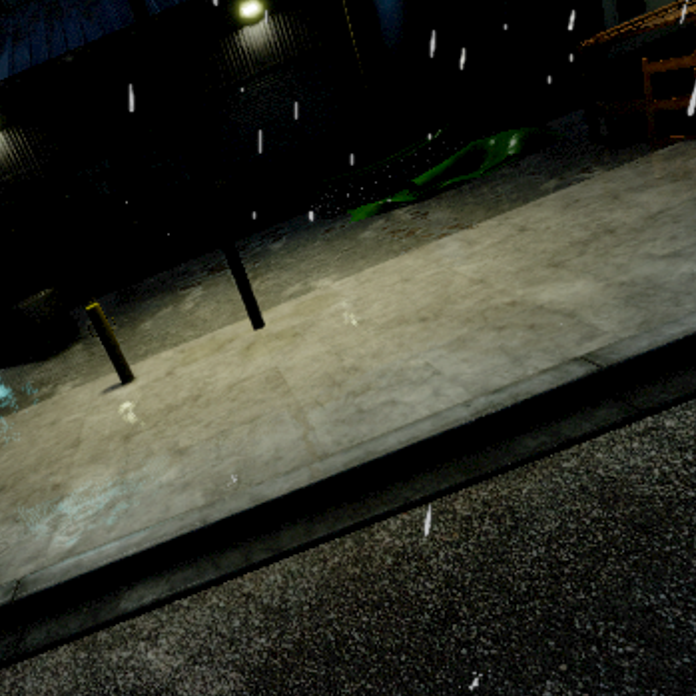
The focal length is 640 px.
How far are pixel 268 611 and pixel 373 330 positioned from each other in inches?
164

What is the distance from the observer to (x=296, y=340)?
8.25 meters

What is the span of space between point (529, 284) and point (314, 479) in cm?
376

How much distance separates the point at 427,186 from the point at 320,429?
371 inches

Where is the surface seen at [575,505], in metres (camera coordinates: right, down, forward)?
(1.45, 1.05, 4.37)

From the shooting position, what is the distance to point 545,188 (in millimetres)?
11794

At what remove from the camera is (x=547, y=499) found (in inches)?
177

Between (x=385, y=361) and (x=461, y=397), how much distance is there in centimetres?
133

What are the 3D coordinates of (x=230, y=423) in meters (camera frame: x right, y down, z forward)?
(-1.23, 0.80, 6.48)

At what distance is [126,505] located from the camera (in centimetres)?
549

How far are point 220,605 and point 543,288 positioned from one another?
4.82 meters

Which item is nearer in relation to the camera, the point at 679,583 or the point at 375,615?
the point at 679,583

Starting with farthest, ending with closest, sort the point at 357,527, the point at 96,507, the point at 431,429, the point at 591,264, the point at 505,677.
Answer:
the point at 591,264
the point at 96,507
the point at 431,429
the point at 357,527
the point at 505,677

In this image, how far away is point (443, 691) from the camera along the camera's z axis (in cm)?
326

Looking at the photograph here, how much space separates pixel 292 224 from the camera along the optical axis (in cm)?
1716

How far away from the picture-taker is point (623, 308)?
628cm

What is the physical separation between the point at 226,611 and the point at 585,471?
8.78 feet

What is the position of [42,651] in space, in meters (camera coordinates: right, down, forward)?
(-2.29, 2.28, 4.28)

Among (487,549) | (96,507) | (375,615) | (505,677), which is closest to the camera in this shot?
(505,677)

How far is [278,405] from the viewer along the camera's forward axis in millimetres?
6537

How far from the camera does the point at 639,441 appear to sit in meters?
4.83

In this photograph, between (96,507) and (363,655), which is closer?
(363,655)
